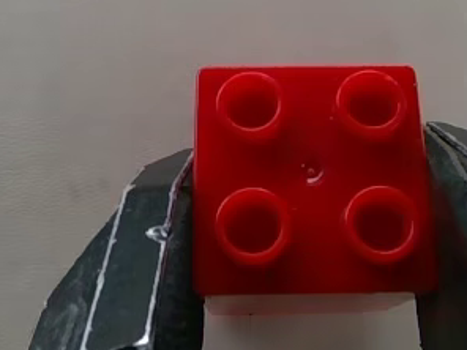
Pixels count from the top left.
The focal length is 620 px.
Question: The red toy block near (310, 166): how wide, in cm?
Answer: 3.1 cm

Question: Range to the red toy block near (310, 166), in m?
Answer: 0.082 m

